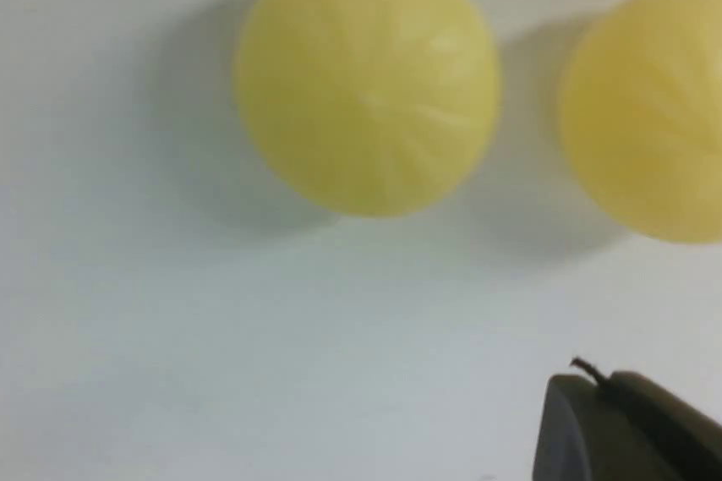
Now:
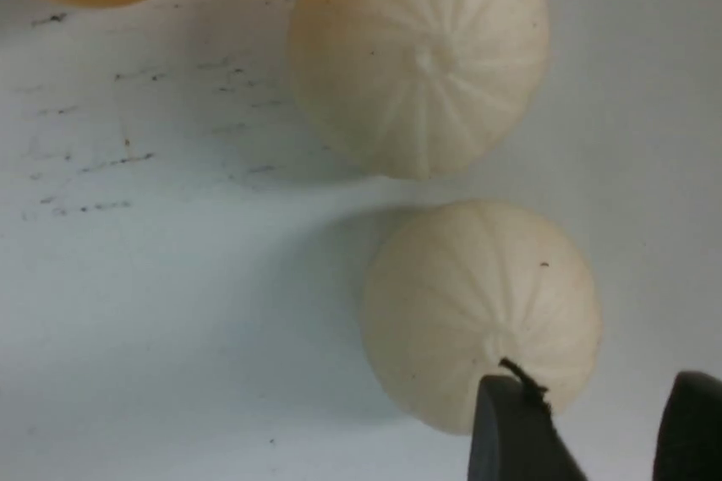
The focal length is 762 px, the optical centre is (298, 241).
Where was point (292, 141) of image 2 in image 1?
out of view
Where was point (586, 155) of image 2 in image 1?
out of view
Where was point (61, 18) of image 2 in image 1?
out of view
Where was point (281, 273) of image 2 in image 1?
out of view
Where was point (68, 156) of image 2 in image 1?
out of view
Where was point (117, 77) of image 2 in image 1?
out of view
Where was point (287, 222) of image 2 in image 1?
out of view
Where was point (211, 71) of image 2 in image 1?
out of view
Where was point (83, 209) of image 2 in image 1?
out of view
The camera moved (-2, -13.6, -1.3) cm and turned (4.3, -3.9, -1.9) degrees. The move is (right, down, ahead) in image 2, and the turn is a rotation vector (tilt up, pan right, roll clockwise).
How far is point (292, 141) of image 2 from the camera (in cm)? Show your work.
Same point in image 1: out of view, so can't triangulate
Depth ≈ 17.7 cm
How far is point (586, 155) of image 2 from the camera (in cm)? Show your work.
Same point in image 1: out of view, so can't triangulate
Depth ≈ 17.8 cm
